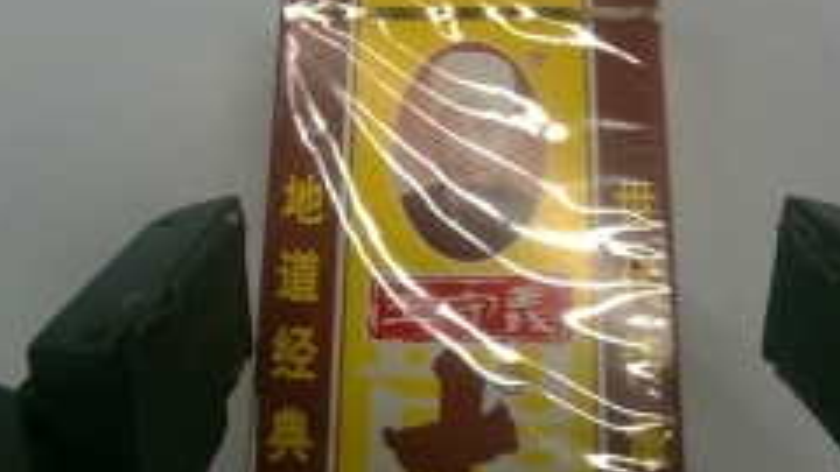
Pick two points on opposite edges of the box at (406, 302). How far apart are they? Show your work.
Actual size ≈ 5.4 cm
Edge pixels: (260, 302), (670, 302)
Size in the image = 670 - 260 = 410 px
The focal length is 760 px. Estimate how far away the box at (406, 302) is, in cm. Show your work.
Depth = focal length × actual size / size in the image = 760 × 5.4 / 410 = 10.0 cm
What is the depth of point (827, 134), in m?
0.14
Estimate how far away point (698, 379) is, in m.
0.13
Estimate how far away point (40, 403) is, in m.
0.06
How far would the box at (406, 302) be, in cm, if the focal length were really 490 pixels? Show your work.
Depth = focal length × actual size / size in the image = 490 × 5.4 / 410 = 6.5 cm
